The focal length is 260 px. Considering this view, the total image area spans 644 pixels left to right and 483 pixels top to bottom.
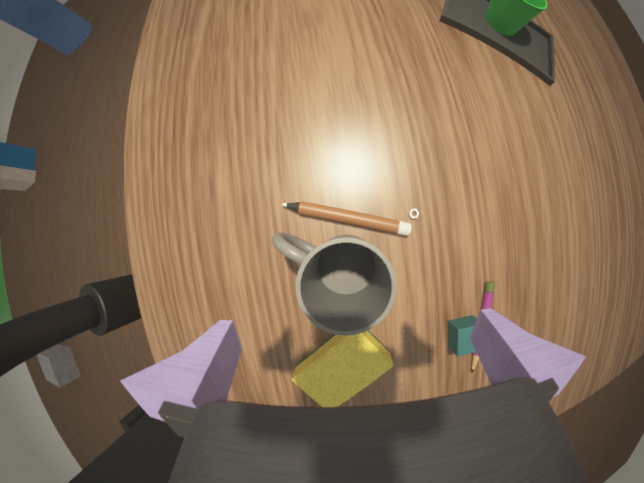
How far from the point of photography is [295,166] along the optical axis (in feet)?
0.915

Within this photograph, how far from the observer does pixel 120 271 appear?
1.258 meters

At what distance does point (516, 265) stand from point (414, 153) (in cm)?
18.8

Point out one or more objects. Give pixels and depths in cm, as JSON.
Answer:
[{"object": "tray", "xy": [516, 40], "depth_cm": 23.4}, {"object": "sponge", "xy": [342, 367], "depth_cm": 24.7}, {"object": "block", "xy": [461, 335], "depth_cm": 23.7}, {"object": "mug", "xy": [340, 282], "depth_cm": 27.6}, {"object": "marker", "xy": [350, 217], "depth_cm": 26.2}, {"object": "cup", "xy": [508, 20], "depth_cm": 20.2}]

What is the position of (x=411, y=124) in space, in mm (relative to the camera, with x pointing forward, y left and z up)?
(264, -101, 133)

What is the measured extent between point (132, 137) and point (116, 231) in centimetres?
136.2

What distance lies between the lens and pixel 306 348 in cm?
28.7

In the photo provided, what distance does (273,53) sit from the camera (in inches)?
10.81

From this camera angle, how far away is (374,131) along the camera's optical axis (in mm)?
269

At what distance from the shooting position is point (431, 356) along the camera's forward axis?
274 millimetres

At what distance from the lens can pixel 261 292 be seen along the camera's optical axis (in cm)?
28.9

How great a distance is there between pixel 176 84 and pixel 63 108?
2.560 m

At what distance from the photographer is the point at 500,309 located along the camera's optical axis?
0.263 m

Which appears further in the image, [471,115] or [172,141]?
[172,141]

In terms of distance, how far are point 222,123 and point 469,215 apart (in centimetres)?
31.4

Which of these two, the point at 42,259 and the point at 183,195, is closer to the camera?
the point at 183,195

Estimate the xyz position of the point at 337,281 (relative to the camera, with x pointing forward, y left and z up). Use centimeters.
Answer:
(27.6, -1.7, -4.3)
